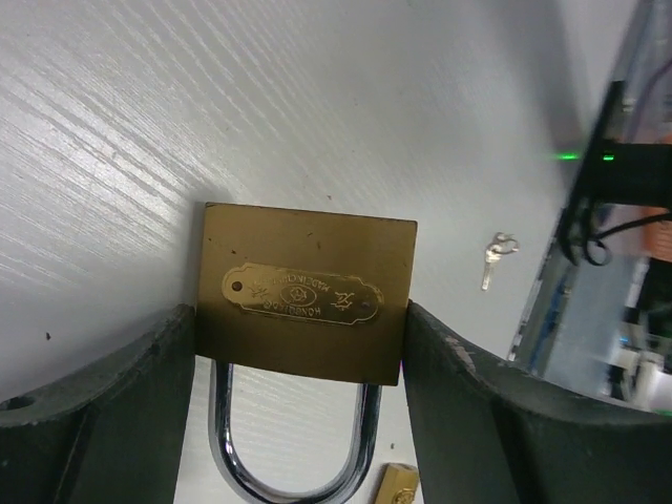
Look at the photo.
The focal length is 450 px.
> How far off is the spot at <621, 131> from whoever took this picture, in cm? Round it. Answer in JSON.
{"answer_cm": 53}
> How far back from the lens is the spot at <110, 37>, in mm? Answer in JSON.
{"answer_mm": 115}
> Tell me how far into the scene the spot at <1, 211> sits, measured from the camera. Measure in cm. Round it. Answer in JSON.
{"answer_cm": 10}
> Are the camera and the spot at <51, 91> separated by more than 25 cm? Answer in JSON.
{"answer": false}
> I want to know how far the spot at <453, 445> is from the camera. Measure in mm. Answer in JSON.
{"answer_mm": 94}
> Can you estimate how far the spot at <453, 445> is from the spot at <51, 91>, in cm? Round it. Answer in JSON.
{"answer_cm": 12}
